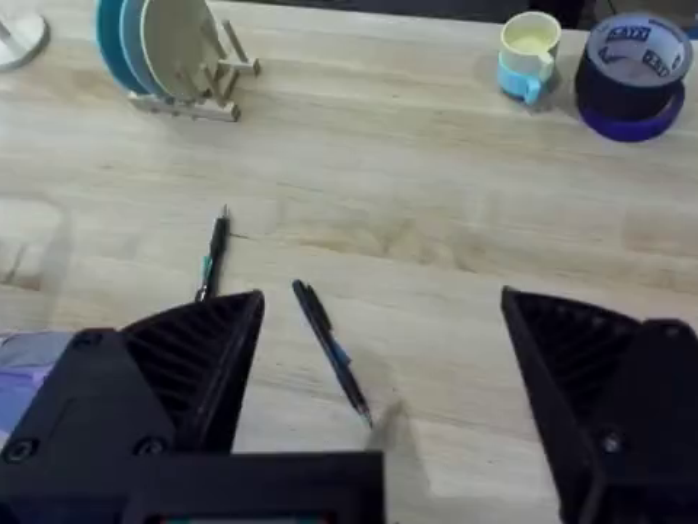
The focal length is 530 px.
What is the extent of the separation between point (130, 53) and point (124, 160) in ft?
0.384

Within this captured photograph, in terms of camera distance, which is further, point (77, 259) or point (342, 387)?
point (77, 259)

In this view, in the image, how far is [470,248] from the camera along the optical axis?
1.608ft

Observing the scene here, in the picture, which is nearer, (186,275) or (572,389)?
(572,389)

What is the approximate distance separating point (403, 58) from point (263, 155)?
0.193 meters

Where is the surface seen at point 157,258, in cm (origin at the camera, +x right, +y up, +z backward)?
(-18.6, 0.4, -53.0)

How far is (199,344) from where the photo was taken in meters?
0.152

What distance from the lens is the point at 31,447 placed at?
11.3 cm

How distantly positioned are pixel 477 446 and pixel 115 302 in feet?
1.161

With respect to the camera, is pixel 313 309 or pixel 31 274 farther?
pixel 31 274

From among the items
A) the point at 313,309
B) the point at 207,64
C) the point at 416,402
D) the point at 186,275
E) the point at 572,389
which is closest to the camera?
the point at 572,389

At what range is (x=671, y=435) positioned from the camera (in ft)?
0.345

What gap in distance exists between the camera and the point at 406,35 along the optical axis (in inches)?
24.01

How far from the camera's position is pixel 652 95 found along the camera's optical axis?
461mm

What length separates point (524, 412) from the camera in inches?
16.73

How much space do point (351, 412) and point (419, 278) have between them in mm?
133

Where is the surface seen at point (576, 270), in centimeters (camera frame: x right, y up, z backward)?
(20.4, -0.7, -46.8)

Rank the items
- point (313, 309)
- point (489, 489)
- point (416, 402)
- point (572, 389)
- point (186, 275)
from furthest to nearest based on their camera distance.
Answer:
point (186, 275)
point (313, 309)
point (416, 402)
point (489, 489)
point (572, 389)

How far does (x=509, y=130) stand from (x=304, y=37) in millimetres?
269

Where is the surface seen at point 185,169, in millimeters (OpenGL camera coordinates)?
(-172, 98, -571)

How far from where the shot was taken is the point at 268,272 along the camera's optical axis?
1.664 ft

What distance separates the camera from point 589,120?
520mm

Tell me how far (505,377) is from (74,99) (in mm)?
565
